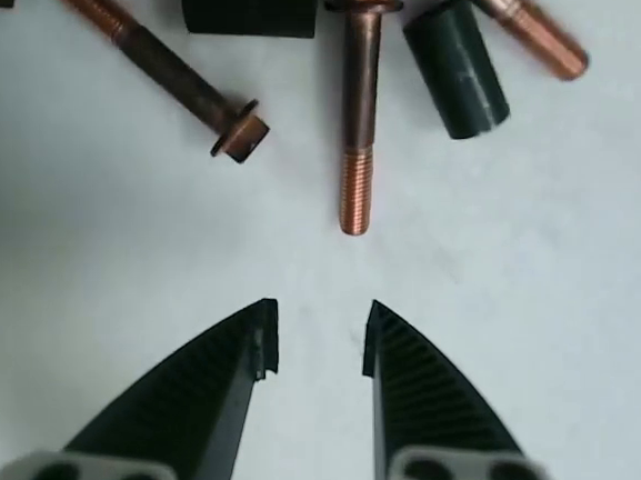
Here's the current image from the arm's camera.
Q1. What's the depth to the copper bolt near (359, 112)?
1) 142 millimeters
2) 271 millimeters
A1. 1

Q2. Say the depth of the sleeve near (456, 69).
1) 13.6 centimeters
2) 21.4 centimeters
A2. 1

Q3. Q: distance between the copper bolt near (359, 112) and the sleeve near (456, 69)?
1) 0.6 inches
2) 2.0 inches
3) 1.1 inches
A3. 3

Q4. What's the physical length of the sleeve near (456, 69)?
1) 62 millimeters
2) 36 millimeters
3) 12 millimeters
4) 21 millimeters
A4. 2

